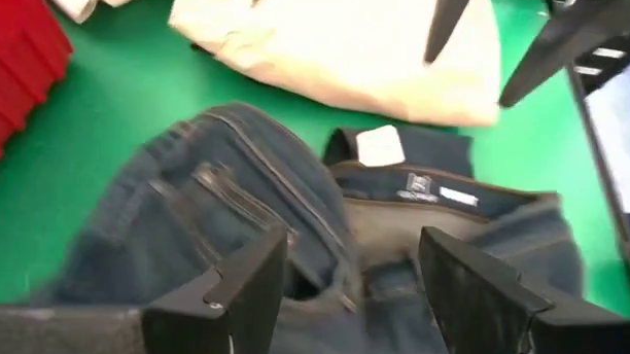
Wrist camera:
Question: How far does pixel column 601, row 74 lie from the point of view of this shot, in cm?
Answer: 61.7 centimetres

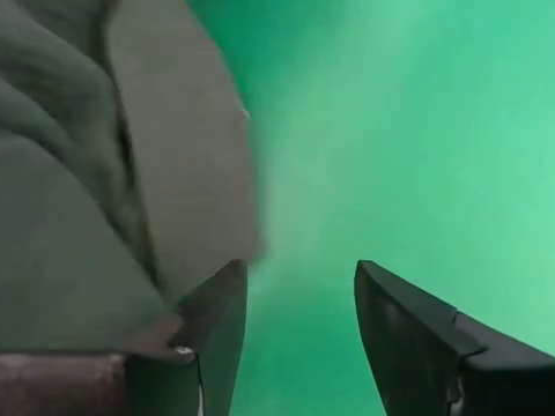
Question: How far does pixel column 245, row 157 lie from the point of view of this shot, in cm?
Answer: 16.3 centimetres

